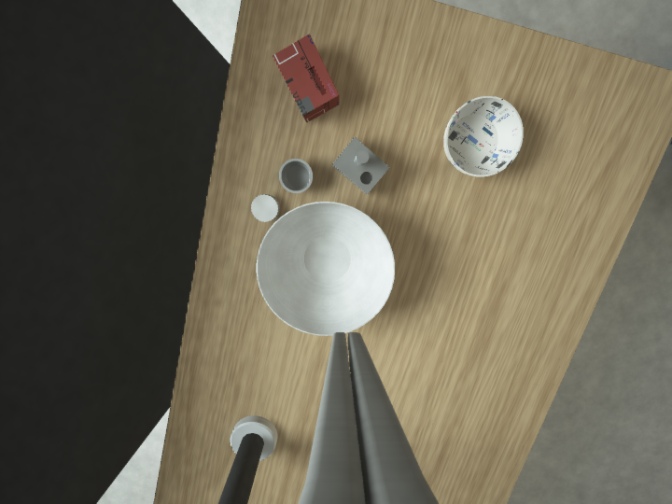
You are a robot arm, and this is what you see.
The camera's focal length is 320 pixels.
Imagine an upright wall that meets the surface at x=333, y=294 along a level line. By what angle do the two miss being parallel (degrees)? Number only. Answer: 53
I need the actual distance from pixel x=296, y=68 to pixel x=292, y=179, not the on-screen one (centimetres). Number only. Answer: 16
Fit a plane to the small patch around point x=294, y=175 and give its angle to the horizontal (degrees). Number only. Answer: 0
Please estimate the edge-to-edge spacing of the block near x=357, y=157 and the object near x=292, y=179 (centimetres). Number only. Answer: 3
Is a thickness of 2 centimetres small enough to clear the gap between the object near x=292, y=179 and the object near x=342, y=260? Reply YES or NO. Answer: YES
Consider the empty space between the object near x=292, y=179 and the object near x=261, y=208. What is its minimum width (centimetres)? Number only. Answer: 3
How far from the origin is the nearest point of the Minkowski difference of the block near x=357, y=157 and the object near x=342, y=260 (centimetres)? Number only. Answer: 3
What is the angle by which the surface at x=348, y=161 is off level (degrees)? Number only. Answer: 0
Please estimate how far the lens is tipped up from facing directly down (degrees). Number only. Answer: 12
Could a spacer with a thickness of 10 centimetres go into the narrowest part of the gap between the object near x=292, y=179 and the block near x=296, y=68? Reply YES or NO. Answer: NO
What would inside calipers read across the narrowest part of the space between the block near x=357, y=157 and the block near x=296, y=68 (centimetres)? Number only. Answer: 6
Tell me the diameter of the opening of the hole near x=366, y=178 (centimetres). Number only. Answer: 2
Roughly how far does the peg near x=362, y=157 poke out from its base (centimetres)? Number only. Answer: 6
